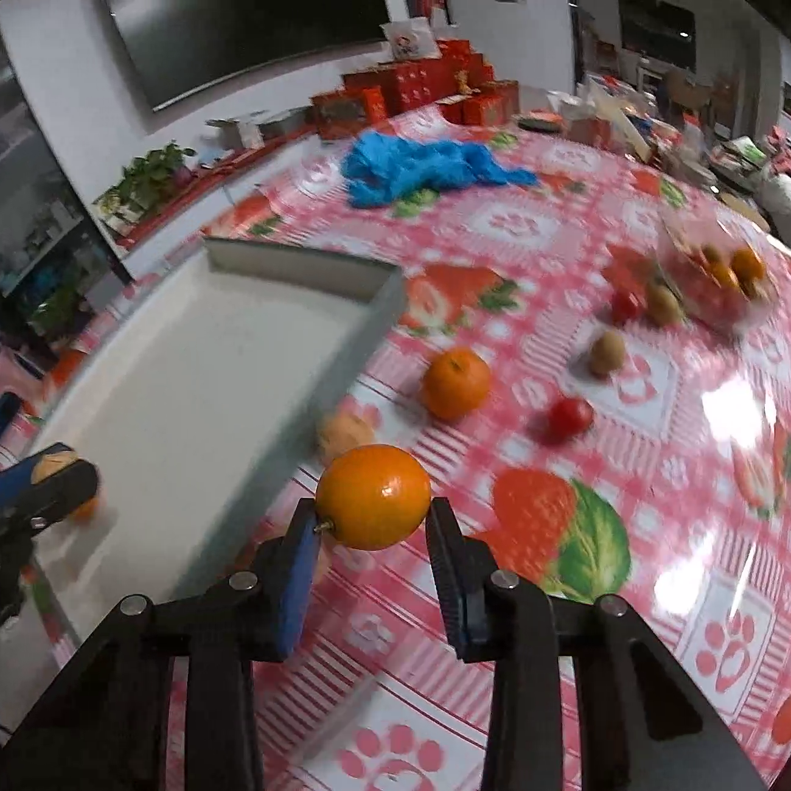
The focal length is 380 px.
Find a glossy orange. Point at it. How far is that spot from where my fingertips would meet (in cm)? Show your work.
Where the fingertips would meet: pixel (374, 519), depth ~ 12.9 cm
Glossy orange: pixel (373, 496), depth ~ 10.4 cm
Forward = object depth - fingertip depth = 10.4 - 12.9 = -2.5 cm
Right of the fingertips ~ 0.0 cm
Down from the fingertips ~ -1.4 cm
Straight-line distance = sqrt(forward**2 + right**2 + down**2) = sqrt((-2.5)**2 + 0.0**2 + (-1.4)**2) = 2.9 cm
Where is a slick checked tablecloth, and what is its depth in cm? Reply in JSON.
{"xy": [685, 474], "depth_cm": 15.0}
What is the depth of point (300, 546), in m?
0.090
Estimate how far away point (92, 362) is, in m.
0.248
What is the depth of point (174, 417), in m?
0.230
